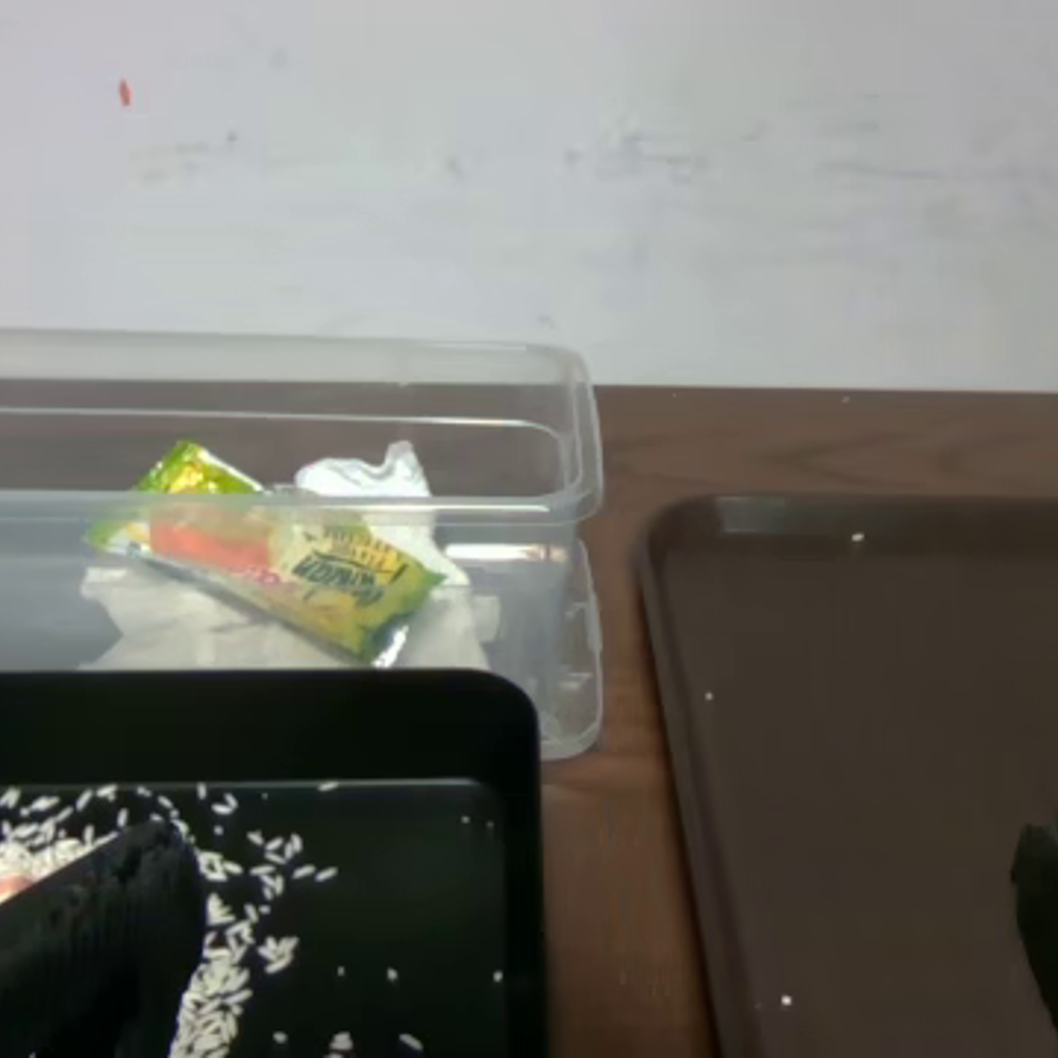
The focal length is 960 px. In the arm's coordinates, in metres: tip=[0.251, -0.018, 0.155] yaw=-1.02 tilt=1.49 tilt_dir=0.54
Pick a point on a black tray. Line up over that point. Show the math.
Black tray: pixel (392, 736)
Spot straight below the gripper: below the image
Error right in the image: about -0.058 m
Error up in the image: about 0.171 m
Image right, in the arm's axes = (cos(yaw), sin(yaw)) = (cos(-1.02), sin(-1.02)) = (0.523, -0.852)
Image up, in the arm's axes = (-sin(yaw), cos(yaw)) = (0.852, 0.523)
Move = error right * image right + error up * image up = -0.058 * (0.523, -0.852) + 0.171 * (0.852, 0.523) = (0.115, 0.139) m
Target = tip + move = (0.251, -0.018) + (0.115, 0.139) = (0.366, 0.121) m
Distance to move = sqrt(0.115^2 + 0.139^2) = 0.180 m
Lined up before moving (within 0.02 m)? 0.180 >= 0.02, so no
